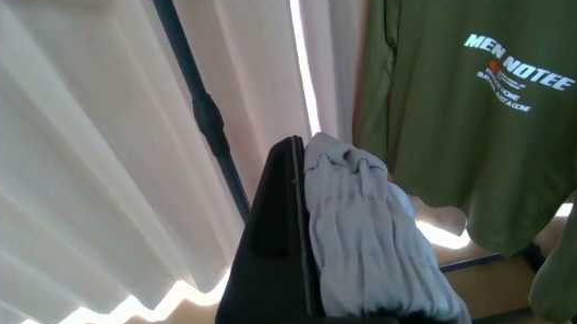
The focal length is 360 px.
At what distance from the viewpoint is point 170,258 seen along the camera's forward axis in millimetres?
1050

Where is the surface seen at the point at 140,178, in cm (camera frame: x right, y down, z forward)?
(-32.4, 3.6, 76.4)

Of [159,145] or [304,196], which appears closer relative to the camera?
[304,196]

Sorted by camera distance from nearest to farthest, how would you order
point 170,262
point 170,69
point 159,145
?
point 170,69 < point 159,145 < point 170,262

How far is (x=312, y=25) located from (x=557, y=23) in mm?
315

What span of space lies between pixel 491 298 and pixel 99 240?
111.3 centimetres

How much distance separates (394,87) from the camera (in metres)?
0.638

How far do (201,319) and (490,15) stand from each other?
113.8cm

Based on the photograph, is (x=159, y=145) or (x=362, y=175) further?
(x=159, y=145)

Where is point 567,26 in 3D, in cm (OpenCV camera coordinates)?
(31.4, -15.3, 41.1)

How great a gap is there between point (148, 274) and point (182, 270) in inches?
4.79

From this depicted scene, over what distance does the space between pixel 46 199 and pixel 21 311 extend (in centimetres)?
60.0

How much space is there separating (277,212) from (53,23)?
600mm

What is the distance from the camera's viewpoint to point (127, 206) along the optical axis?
0.873m

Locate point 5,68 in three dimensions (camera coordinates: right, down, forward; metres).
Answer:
(-0.464, -0.154, 0.569)

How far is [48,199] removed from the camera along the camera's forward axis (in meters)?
0.784

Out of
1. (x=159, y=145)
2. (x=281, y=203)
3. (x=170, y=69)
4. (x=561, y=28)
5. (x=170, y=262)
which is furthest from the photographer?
(x=170, y=262)

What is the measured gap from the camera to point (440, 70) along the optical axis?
54.6 centimetres

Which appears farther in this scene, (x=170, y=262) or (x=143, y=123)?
(x=170, y=262)

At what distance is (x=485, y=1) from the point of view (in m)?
0.451

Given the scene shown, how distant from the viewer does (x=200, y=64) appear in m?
0.624

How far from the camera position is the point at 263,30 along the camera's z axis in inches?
23.20

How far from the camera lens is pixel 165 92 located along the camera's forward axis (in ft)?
2.093
